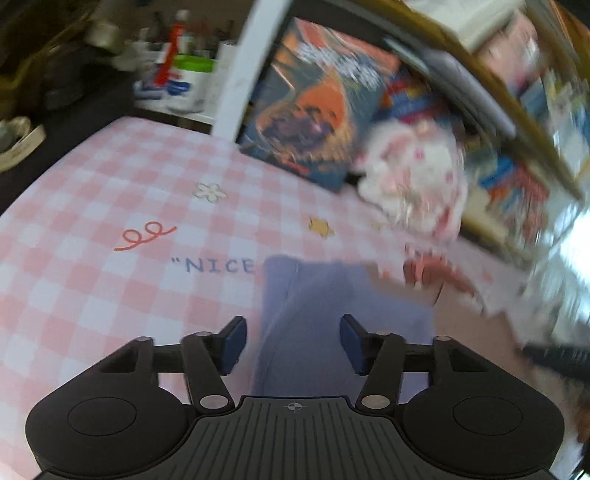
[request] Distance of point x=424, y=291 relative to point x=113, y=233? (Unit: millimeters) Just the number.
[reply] 353
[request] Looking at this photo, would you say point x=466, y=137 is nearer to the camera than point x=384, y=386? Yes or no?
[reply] no
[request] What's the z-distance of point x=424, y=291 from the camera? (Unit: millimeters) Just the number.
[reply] 324
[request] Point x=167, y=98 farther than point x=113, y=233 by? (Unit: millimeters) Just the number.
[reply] 194
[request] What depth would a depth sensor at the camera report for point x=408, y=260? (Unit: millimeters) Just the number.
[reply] 369
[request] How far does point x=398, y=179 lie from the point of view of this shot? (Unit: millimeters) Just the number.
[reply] 394
